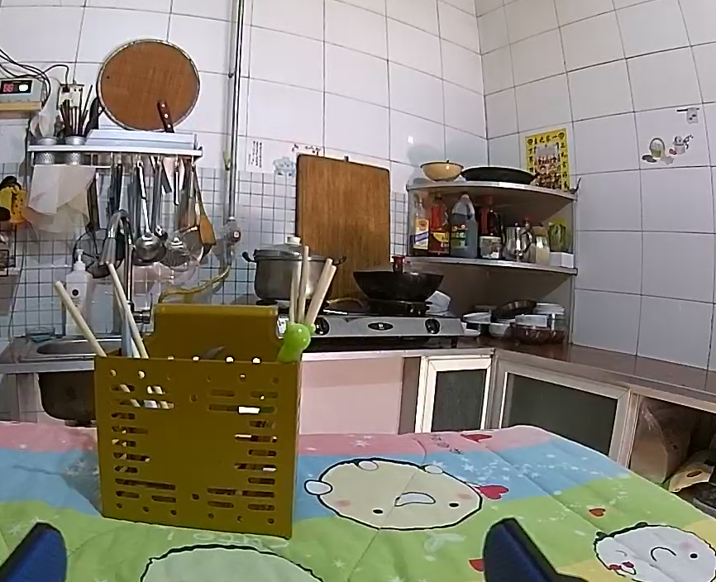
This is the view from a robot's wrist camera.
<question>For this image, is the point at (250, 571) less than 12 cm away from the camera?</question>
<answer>No.</answer>
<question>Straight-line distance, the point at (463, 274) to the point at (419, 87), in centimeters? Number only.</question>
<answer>91.0</answer>
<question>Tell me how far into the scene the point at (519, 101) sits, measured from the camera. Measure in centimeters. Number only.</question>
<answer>235.1</answer>
